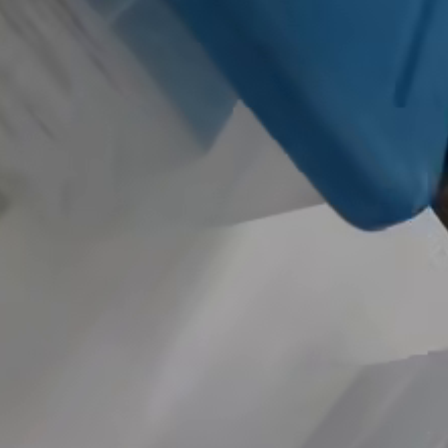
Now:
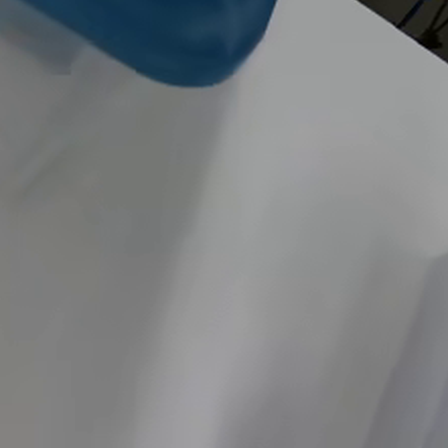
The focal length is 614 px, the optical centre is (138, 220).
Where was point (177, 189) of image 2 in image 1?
[166, 206]
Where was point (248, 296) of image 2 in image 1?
[198, 325]
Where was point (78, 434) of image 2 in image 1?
[4, 381]
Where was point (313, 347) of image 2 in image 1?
[242, 394]
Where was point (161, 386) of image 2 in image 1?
[95, 370]
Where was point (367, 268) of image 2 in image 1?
[311, 346]
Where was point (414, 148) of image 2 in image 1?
[381, 262]
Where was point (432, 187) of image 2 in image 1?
[388, 301]
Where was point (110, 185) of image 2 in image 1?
[109, 178]
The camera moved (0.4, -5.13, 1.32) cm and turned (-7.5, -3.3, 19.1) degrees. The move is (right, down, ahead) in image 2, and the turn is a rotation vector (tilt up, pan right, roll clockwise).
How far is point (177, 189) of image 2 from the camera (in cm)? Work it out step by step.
Match in image 1: (166, 206)
Lens distortion: small
With the camera's turn undone = (166, 206) rotated by (7.5, 3.3, -19.1) degrees = (182, 112)
Parallax in y = 112 - 189 = -77 px
Pixels from centre = 112 - 220 = -108 px
Depth = (focal length × move down - pixels from centre × move ahead) / parallax = (614 × (-5.13) - (-108) × 1.32) / (-77) = (-3149.82 - (-142.56)) / (-77) = -3007.26 / (-77) = 39.1 cm
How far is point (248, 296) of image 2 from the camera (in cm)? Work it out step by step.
Match in image 1: (198, 325)
Lens distortion: small
With the camera's turn undone = (198, 325) rotated by (7.5, 3.3, -19.1) degrees = (250, 215)
Parallax in y = 215 - 296 = -81 px
Pixels from centre = 215 - 220 = -5 px
Depth = (focal length × move down - pixels from centre × move ahead) / parallax = (614 × (-5.13) - (-5) × 1.32) / (-81) = (-3149.82 - (-6.6)) / (-81) = -3143.22 / (-81) = 38.8 cm
